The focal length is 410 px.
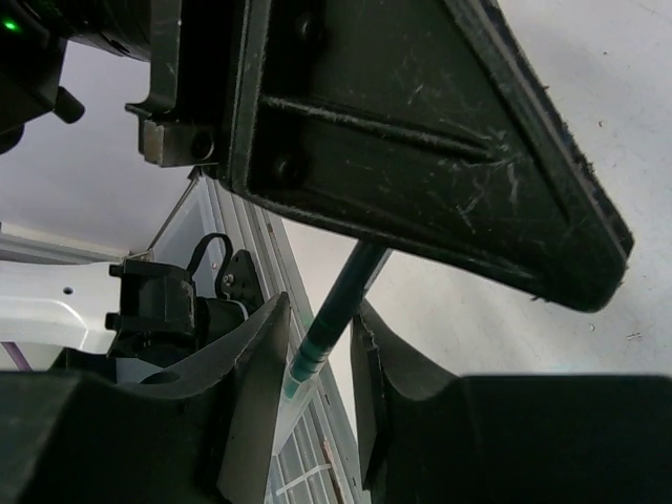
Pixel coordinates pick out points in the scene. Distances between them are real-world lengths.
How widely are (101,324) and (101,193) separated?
14.69 inches

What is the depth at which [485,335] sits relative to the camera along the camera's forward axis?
0.874ft

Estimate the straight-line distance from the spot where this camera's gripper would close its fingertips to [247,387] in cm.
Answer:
6.5

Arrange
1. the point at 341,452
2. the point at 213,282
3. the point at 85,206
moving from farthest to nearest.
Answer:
the point at 85,206 > the point at 213,282 > the point at 341,452

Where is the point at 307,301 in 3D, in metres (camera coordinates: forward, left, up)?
(0.403, 0.029, -0.043)

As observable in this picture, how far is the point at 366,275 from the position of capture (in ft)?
0.362

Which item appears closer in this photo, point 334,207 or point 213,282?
point 334,207

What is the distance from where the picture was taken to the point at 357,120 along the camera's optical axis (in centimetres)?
8.7

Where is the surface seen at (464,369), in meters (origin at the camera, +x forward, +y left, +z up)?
(0.272, -0.085, -0.074)

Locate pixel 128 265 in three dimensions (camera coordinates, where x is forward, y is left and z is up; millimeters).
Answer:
(357, 181, -6)

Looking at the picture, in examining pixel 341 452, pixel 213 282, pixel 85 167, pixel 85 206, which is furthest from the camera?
pixel 85 206

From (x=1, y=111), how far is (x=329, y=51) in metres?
0.126

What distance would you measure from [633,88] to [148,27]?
0.851 feet

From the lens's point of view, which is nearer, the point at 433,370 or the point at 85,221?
the point at 433,370

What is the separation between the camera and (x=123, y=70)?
0.502 meters

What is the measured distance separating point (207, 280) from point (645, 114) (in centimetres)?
47.9

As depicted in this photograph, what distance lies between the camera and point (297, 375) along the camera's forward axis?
0.428 feet

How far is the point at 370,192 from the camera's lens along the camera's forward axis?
9.5 cm

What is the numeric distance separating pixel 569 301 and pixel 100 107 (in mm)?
602

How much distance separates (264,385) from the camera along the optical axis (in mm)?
106

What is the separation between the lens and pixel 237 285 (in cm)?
48.2

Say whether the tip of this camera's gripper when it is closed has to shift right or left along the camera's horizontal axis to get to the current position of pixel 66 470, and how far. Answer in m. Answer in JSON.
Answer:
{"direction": "left", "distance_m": 0.017}

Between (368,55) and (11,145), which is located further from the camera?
(11,145)

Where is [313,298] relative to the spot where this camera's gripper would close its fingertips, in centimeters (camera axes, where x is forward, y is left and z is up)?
(24.5, 1.6, -2.2)

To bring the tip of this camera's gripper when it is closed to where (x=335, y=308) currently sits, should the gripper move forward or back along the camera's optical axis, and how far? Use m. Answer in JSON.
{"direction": "back", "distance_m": 0.034}

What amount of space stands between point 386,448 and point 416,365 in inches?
1.00

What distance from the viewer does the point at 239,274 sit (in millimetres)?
485
